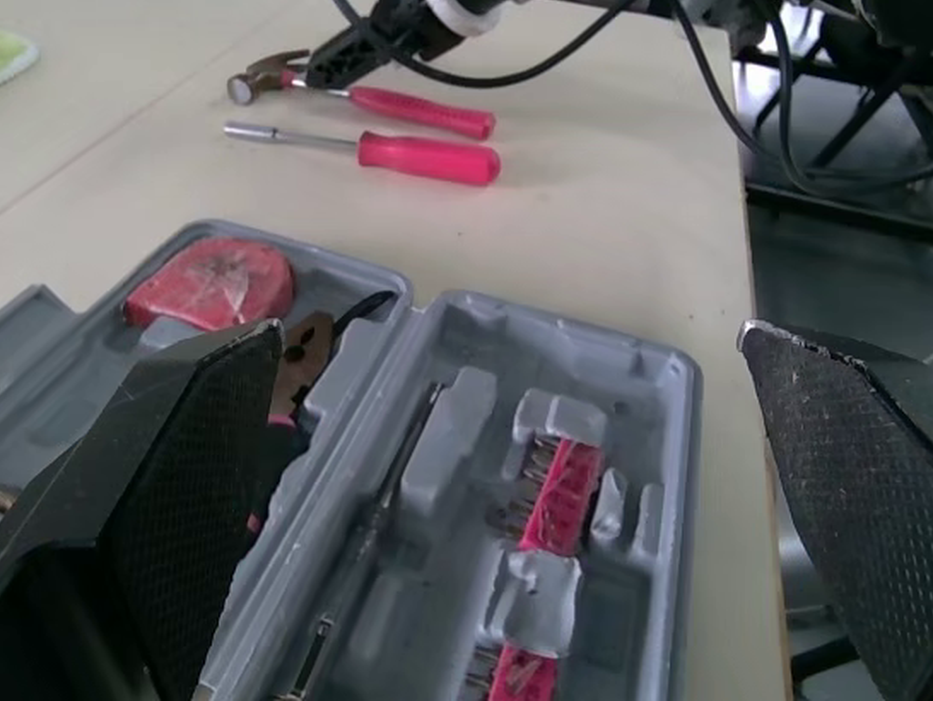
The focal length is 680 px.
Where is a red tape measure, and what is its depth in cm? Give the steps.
Pixel: (209, 279)
Edge pixels: (120, 308), (291, 265)
Apparent size = √((291 − 120)² + (308 − 265)²) = 176 px
Physical size ≈ 7.0 cm
Depth = focal length × physical size / apparent size = 680 × 7.0 / 176 = 27.0 cm
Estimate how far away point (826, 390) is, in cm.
8.0
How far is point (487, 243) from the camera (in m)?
0.36
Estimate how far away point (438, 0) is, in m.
0.37
